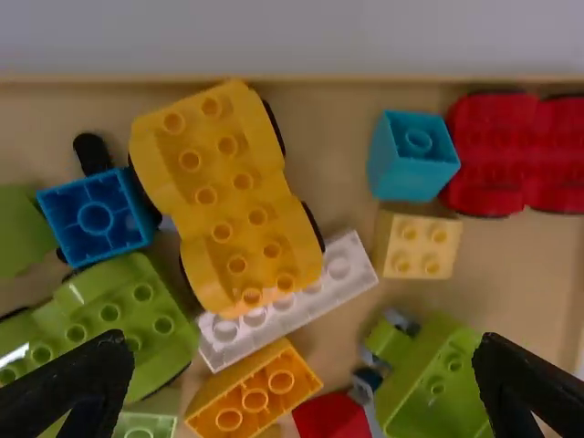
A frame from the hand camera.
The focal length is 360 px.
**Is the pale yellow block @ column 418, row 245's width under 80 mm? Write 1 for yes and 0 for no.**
1

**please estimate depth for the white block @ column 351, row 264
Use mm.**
Close to 182 mm.

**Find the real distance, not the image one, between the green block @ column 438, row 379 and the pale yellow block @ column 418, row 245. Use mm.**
Around 82 mm, point to point.

